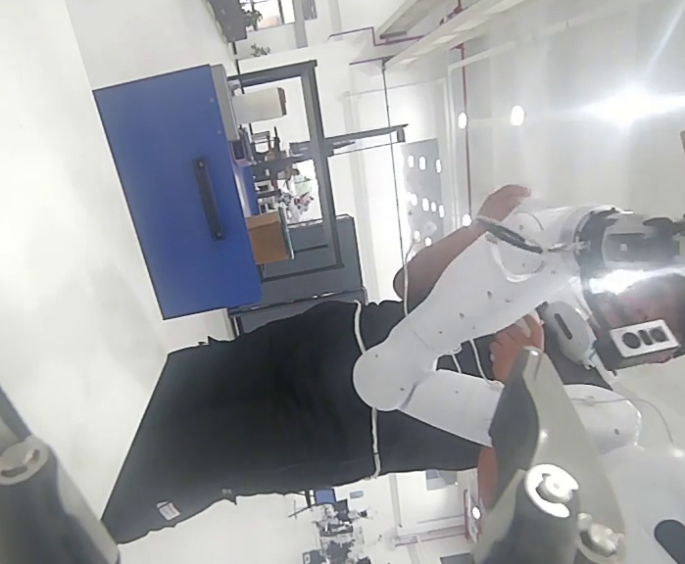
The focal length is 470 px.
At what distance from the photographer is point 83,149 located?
1.746 ft

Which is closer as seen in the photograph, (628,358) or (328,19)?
(628,358)

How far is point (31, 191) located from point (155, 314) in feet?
1.031

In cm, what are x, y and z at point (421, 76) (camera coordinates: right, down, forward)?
(118.3, -309.2, 757.9)

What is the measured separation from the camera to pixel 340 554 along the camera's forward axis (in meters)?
5.672

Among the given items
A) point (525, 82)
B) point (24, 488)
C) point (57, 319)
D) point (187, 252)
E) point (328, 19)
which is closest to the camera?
point (24, 488)

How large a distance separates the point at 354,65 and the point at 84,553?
805.4 cm

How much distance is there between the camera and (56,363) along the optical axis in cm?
36.8

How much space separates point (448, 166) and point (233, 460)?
7.003m

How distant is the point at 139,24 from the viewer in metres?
3.599

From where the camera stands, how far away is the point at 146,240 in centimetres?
78.7

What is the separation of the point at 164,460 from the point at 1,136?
0.763 m

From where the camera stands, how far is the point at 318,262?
2.111 meters

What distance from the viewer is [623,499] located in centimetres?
41.5

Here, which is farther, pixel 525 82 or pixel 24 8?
pixel 525 82

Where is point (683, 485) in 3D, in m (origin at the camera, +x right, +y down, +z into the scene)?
(0.284, 0.168, 0.393)

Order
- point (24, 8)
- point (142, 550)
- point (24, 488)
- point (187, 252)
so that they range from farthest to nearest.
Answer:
1. point (142, 550)
2. point (187, 252)
3. point (24, 8)
4. point (24, 488)

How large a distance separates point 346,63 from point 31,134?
763.2 centimetres

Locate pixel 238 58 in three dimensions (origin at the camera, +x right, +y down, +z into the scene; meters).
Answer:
(-1.542, -3.311, 7.123)

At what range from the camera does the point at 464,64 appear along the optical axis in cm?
726.2

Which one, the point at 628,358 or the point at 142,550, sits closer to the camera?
the point at 628,358

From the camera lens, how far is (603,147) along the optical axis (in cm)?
539.7

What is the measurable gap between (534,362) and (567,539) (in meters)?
0.052
